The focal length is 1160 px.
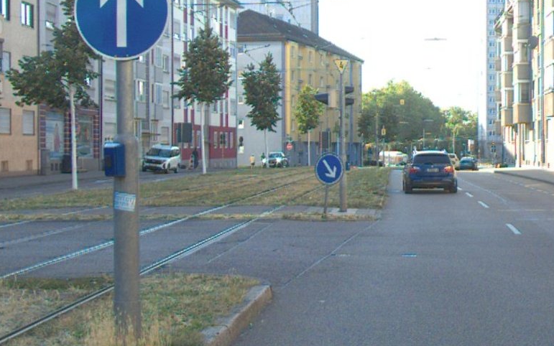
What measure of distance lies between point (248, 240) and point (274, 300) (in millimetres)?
7226

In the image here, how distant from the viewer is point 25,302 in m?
11.7

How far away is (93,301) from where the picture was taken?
1124 cm

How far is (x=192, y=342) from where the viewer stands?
26.1ft

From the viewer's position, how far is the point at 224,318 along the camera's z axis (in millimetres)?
9568

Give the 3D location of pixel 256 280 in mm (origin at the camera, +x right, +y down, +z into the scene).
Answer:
(-206, 1045, 12039)

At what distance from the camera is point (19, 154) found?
207 ft

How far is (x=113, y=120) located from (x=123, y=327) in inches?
2867

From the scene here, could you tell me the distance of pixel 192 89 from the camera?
6110cm

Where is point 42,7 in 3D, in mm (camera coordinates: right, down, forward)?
(-12910, -8825, 66952)

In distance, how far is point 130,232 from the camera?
67.8ft

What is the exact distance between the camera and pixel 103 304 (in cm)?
1080

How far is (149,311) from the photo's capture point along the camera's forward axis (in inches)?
397

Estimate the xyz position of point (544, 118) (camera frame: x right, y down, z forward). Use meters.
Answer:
(16.88, -3.31, 72.08)
